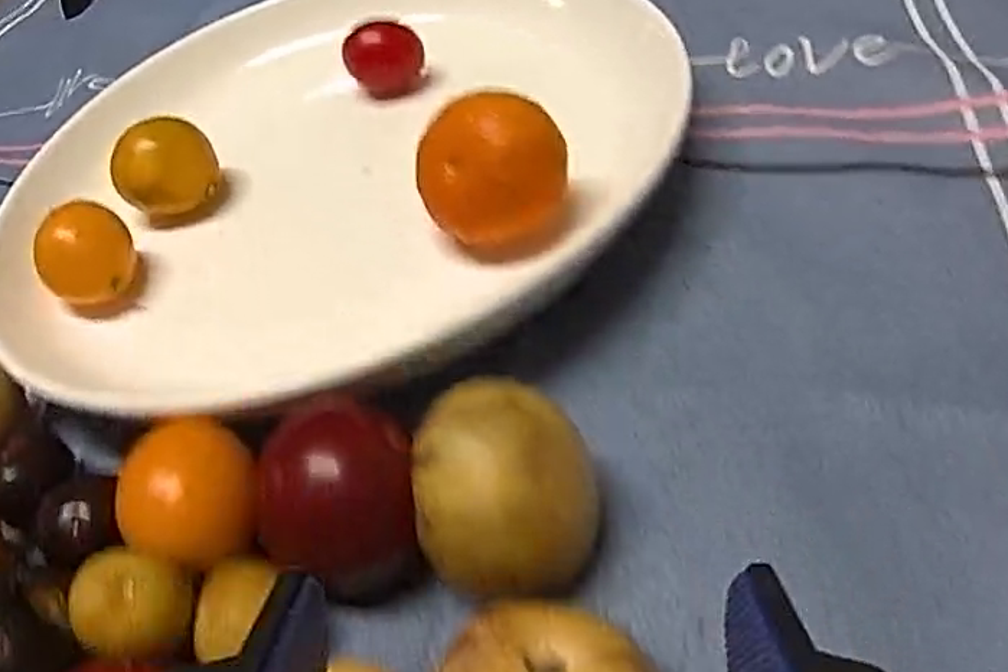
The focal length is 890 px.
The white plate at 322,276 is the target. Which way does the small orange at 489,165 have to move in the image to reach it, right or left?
left
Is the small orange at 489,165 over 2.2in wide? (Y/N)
N
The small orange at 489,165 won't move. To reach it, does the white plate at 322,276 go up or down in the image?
up
